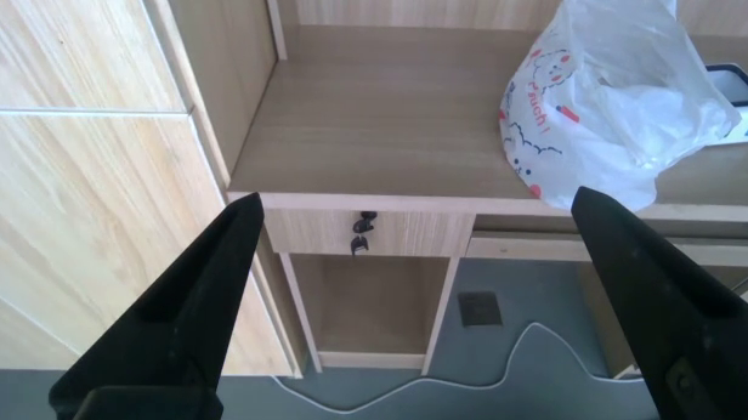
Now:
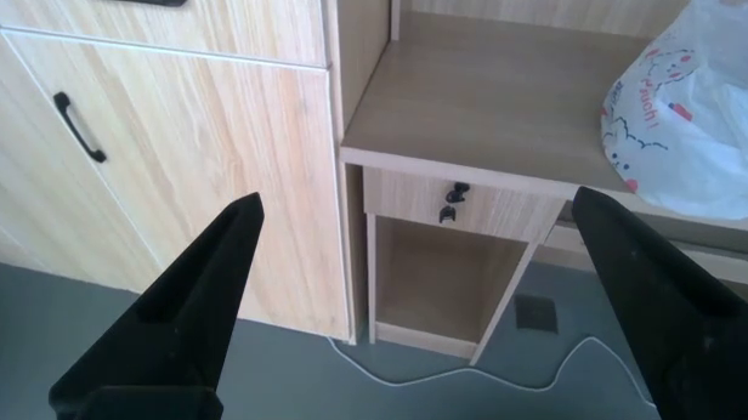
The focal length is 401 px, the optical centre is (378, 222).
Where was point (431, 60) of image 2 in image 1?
[324, 77]
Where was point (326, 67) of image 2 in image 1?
[187, 111]
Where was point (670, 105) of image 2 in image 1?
[558, 107]
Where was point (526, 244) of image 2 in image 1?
[448, 259]
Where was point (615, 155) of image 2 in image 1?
[516, 161]
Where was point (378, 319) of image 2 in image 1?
[319, 349]
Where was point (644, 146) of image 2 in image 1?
[540, 151]
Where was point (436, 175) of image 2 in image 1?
[339, 207]
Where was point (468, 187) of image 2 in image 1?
[375, 214]
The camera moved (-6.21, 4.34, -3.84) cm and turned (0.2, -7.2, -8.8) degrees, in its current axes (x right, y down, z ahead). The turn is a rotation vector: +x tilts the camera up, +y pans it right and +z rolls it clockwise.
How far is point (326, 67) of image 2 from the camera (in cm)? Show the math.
Same point in image 1: (187, 111)
Lens distortion: small
Without the rotation = (187, 111) rotated by (-0.2, 7.2, 8.8) degrees = (263, 95)
Disparity in x = 263 - 326 = -63 px
Pixels from centre = 263 - 378 = -115 px
Depth = (focal length · move right - pixels from centre · move ahead) / disparity = (401 · (-6.21) - (-115) · (-3.84)) / (-63) = (-2490.21 - 441.6) / (-63) = -2931.81 / (-63) = 46.5 cm
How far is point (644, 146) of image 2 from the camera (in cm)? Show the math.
Same point in image 1: (540, 151)
Lens distortion: small
Without the rotation = (540, 151) rotated by (-0.2, 7.2, 8.8) degrees = (612, 179)
Disparity in y = 179 - 146 = 33 px
Pixels from centre = 179 - 222 = -43 px
Depth = (focal length · move down - pixels from centre · move ahead) / disparity = (401 · 4.34 - (-43) · (-3.84)) / 33 = (1740.34 - 165.12) / 33 = 1575.22 / 33 = 47.7 cm
